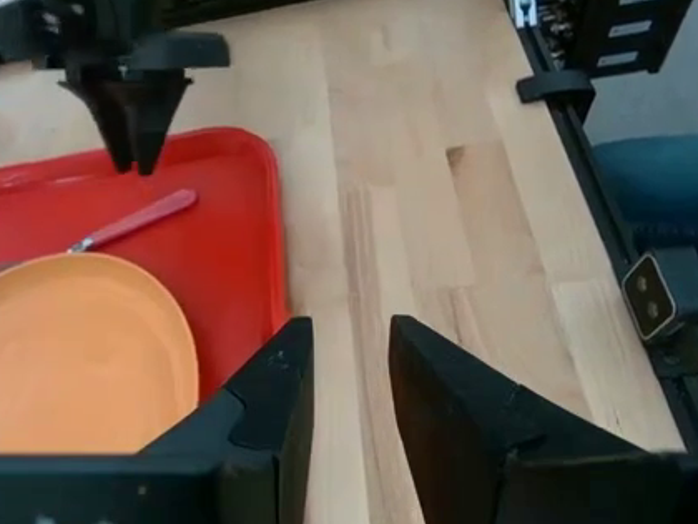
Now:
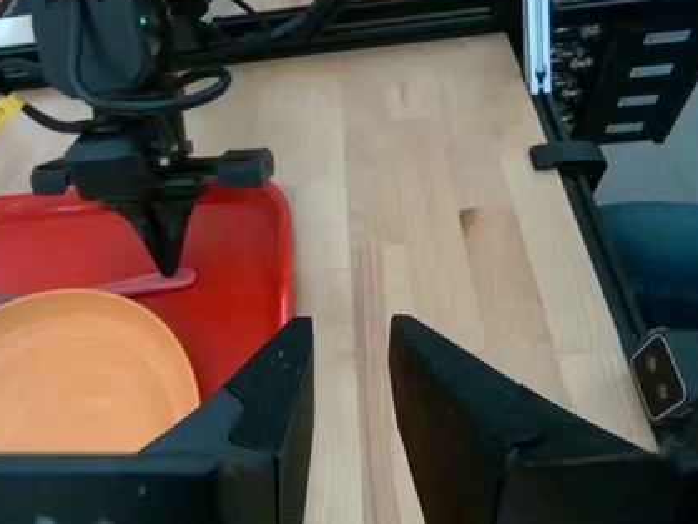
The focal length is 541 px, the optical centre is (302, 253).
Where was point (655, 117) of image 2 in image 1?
[648, 45]
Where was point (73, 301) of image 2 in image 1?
[67, 266]
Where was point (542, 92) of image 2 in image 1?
[528, 24]
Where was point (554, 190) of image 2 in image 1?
[542, 123]
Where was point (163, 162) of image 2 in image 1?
moved
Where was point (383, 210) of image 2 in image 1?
[370, 155]
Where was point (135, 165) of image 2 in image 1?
moved
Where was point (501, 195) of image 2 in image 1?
[488, 132]
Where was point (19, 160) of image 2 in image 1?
[5, 134]
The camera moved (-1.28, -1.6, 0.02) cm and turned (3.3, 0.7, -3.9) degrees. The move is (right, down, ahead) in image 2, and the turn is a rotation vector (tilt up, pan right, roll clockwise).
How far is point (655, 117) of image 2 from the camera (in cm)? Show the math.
Match in image 1: (648, 45)
Lens distortion: small
With the camera's turn undone = (648, 45) rotated by (-3.3, -0.7, 3.9) degrees = (644, 104)
Disparity in y = 104 - 117 = -13 px
Pixels from centre = 104 - 253 = -149 px
Depth = (focal length × move down - pixels from centre × move ahead) / disparity = (541 × (-1.6) - (-149) × 0.02) / (-13) = (-865.6 - (-2.98)) / (-13) = -862.62 / (-13) = 66.4 cm
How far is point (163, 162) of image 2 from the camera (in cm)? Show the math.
Match in image 1: it moved, so can't triangulate
Estimated depth ≈ 37.8 cm
